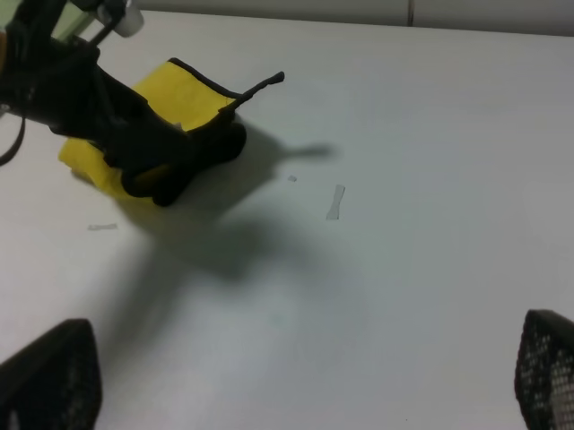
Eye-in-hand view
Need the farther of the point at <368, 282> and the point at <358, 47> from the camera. the point at <358, 47>
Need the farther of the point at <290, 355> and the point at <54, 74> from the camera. the point at <290, 355>
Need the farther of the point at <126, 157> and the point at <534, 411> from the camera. the point at <126, 157>
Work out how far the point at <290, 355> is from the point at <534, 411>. 25.7 cm
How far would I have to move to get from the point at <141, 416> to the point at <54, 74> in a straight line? 21.4 cm
